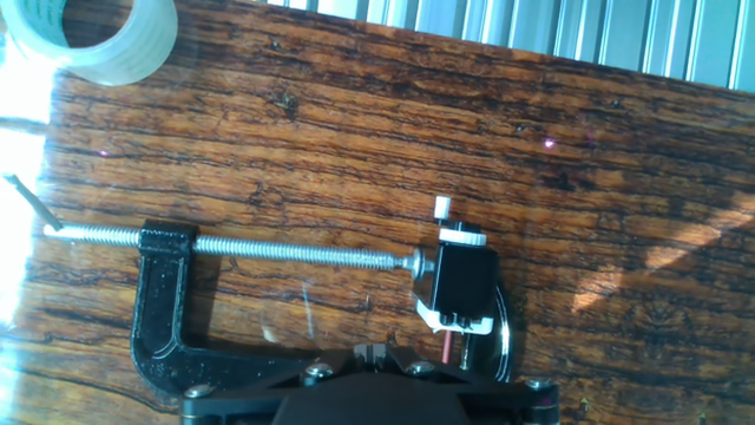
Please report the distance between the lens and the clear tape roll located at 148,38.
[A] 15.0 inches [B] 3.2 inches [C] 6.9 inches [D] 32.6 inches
[A] 15.0 inches
